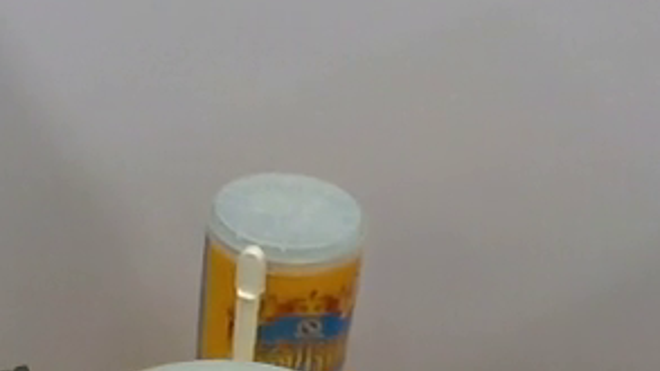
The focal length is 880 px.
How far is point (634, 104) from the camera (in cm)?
50.7
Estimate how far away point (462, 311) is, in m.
0.596
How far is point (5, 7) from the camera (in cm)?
52.3
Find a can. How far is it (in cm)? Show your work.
Location: (302, 221)
Edges: (204, 259), (357, 286)
Size in pixels = √((357 − 204)² + (286 − 259)²) = 155 px
Physical size ≈ 6.2 cm
Depth = focal length × physical size / size in pixels = 880 × 6.2 / 155 = 35.2 cm
